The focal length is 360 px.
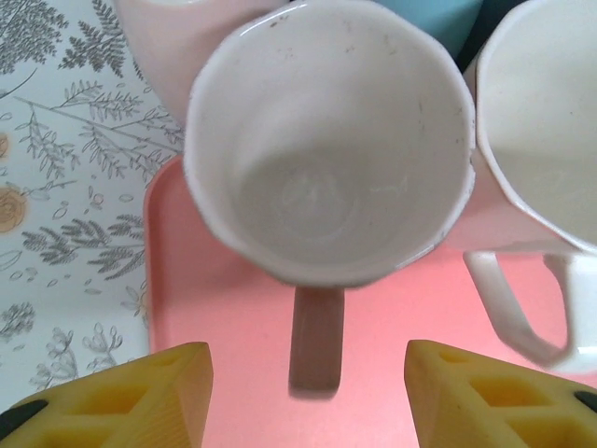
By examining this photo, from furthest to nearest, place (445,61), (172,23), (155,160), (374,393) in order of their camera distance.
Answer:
(155,160)
(374,393)
(172,23)
(445,61)

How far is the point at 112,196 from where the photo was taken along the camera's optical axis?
214mm

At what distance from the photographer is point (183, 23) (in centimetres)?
12.3

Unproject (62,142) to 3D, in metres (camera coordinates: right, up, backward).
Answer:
(-0.145, 0.050, -0.218)

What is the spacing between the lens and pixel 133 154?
0.217 metres

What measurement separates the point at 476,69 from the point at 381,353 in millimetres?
149

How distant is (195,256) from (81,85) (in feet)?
0.430

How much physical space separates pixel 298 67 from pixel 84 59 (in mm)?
181

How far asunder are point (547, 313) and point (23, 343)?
0.966 feet

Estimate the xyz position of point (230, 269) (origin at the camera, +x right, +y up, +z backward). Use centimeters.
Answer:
(-4.0, -2.5, -20.3)

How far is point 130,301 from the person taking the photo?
0.205 meters

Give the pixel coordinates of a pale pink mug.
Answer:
(326,159)

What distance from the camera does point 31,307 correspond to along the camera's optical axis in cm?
20.4

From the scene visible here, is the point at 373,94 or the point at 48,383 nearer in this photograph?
the point at 373,94

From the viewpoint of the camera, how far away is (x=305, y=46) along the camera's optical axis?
11.2cm

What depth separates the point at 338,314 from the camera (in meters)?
0.106

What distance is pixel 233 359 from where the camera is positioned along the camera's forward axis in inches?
7.74

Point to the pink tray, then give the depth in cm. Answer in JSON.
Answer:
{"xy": [233, 364], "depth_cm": 19.6}

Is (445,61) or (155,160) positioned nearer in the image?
(445,61)
